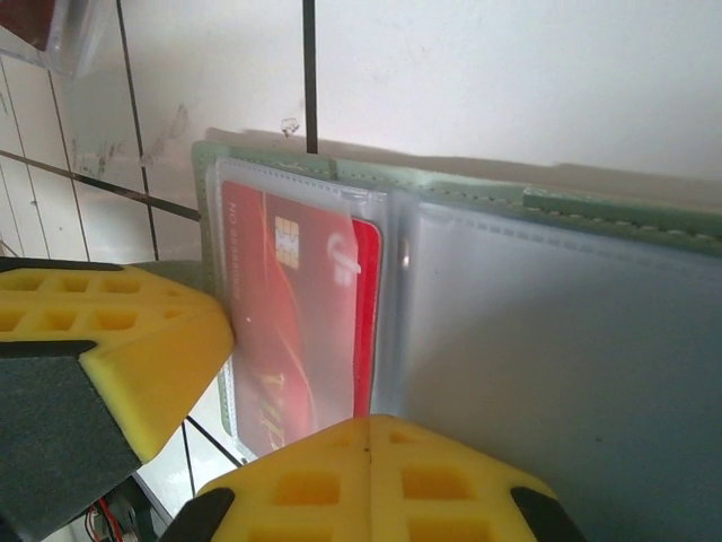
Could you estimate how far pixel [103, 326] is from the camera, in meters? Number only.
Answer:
0.112
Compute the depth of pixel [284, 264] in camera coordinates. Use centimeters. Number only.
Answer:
11.0
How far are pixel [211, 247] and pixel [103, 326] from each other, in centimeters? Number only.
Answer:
4.0
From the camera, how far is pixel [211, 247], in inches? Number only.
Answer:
5.5
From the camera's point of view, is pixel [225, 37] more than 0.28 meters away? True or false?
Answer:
false
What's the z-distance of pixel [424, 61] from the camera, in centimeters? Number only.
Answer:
7.7
